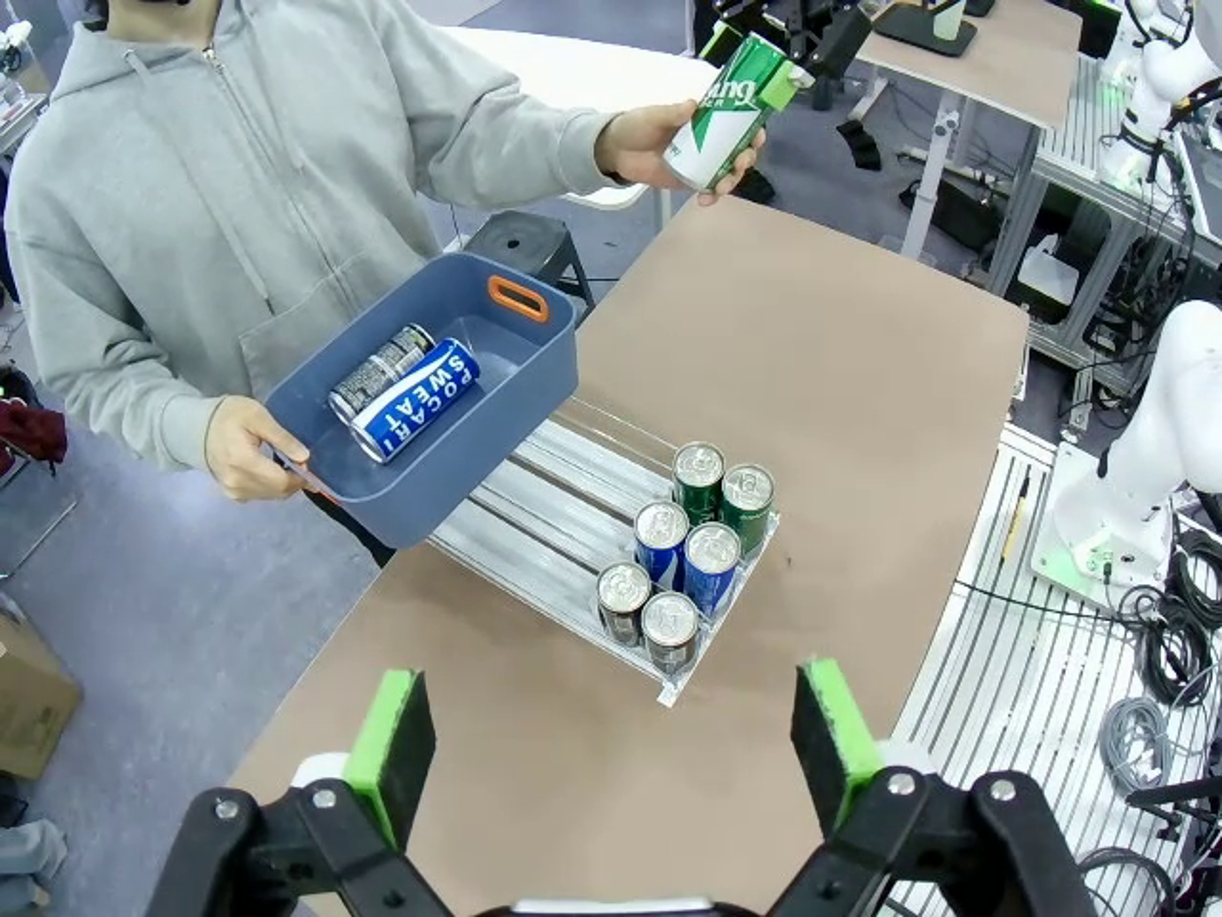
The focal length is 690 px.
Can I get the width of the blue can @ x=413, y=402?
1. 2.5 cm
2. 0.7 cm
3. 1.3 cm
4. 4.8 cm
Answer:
4
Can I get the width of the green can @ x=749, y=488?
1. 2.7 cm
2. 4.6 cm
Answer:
2
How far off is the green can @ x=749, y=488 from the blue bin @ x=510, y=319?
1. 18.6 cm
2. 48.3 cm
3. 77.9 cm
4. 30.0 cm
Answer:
4
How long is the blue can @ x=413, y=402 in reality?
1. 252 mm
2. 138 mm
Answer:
2
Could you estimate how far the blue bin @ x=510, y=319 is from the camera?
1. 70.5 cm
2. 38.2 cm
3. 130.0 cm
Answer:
1
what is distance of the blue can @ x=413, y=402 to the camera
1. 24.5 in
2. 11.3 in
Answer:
1
